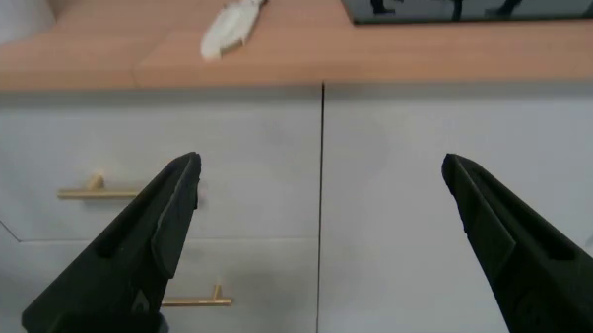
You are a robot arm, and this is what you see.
| pixel (446,277) depth estimate (meters) | 0.551 |
| depth order pixel (407,272) vs pixel (435,222) - farther | pixel (407,272) |
| pixel (75,187)–pixel (446,277) distance (meters) | 0.569 |
| pixel (41,261) → pixel (94,25) length (meters) | 0.357 |
| more distant of pixel (41,261) / pixel (75,187) | pixel (41,261) |
